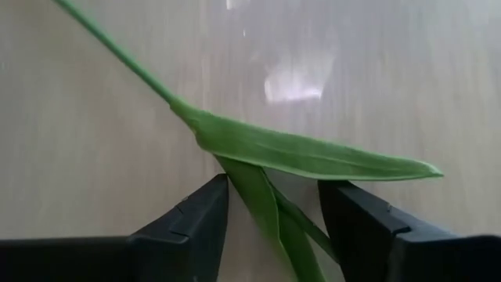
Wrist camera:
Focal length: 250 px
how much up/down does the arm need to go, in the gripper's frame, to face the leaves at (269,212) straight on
0.3 centimetres down
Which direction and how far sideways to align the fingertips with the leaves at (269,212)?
0.5 centimetres to the left
